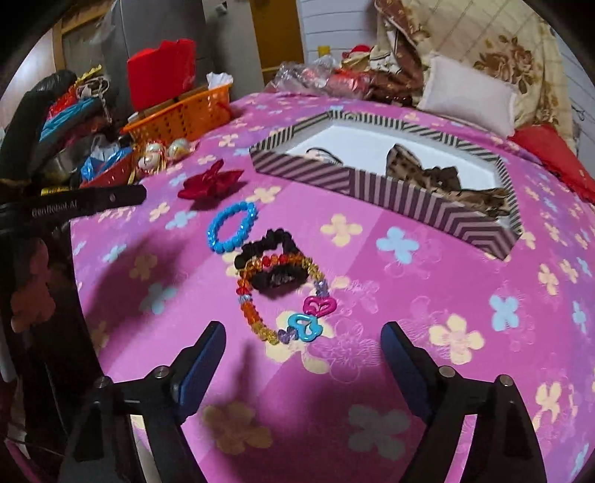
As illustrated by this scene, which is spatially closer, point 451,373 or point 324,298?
point 451,373

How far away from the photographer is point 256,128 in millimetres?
461

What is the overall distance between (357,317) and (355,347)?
0.072 feet

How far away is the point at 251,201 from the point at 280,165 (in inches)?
2.29

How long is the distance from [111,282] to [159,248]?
0.076 metres

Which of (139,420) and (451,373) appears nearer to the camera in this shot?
(451,373)

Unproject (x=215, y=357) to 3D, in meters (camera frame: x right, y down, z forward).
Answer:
(-0.040, 0.045, 0.097)

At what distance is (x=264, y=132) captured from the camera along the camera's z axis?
40.8cm

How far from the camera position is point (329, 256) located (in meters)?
0.188

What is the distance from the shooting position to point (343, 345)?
13.9cm

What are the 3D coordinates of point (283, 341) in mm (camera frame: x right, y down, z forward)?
(-10, 51, 144)

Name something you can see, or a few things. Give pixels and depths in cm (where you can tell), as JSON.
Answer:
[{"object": "blue bead bracelet", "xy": [232, 227]}, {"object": "orange basket", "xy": [186, 115], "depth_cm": 43.5}, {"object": "striped box", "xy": [409, 193], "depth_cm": 18.6}, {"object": "pale clip", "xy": [324, 154]}, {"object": "red bow", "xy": [208, 182], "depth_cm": 26.1}, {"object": "black scrunchie", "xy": [280, 276], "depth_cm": 15.9}]

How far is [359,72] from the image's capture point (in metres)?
0.722

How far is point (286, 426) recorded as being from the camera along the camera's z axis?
0.109 metres

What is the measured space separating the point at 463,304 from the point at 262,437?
6.58 inches

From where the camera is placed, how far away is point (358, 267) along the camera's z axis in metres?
0.177

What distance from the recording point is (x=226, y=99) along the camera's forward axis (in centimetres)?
49.1

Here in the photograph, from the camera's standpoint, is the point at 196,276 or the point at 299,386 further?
the point at 196,276
